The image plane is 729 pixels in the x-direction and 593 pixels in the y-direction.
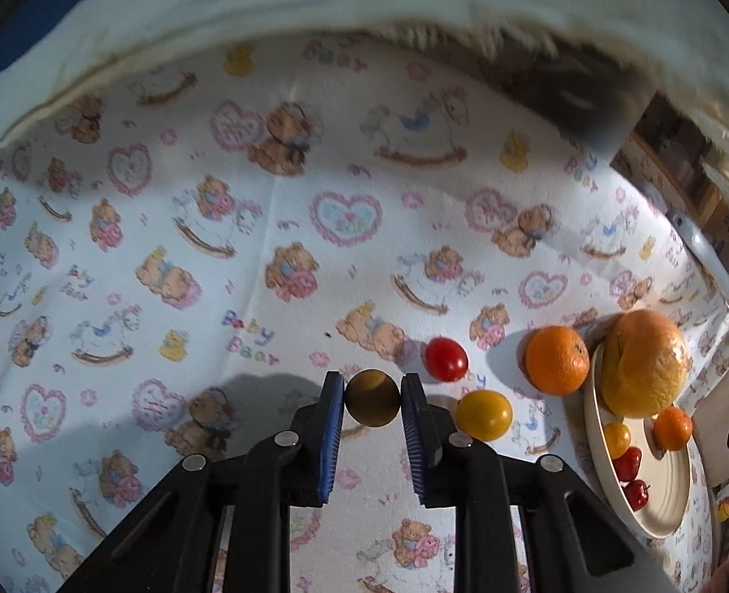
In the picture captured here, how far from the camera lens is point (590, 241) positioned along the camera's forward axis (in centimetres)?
14.4

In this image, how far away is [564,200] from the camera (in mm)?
130

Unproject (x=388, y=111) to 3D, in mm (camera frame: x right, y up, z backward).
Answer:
(10, 78, -112)

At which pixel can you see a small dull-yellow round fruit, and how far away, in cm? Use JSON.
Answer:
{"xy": [373, 404], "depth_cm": 11.5}

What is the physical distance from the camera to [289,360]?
0.15 meters

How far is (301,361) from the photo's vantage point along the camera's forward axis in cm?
15.3

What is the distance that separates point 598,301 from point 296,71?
23.6cm

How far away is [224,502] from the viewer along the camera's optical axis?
61 millimetres

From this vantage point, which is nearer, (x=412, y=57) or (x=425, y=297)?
(x=412, y=57)

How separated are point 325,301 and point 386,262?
0.136ft

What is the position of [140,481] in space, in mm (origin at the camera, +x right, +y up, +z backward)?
(-94, -76, -84)

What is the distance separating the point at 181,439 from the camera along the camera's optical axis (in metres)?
0.10

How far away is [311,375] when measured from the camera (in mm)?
149

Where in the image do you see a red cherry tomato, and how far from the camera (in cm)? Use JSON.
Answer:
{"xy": [446, 359], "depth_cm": 16.0}

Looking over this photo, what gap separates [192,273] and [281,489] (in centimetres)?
14.0

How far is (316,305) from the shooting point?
17.3 centimetres

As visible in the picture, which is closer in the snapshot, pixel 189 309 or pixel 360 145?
pixel 360 145

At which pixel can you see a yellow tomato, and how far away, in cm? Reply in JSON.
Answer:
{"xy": [484, 414], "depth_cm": 13.4}

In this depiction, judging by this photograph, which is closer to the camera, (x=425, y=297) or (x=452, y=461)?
(x=452, y=461)

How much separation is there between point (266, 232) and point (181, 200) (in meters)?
0.05

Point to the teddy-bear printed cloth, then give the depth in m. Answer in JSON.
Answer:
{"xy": [271, 219], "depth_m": 0.151}

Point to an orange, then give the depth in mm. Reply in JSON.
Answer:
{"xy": [557, 359], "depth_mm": 164}
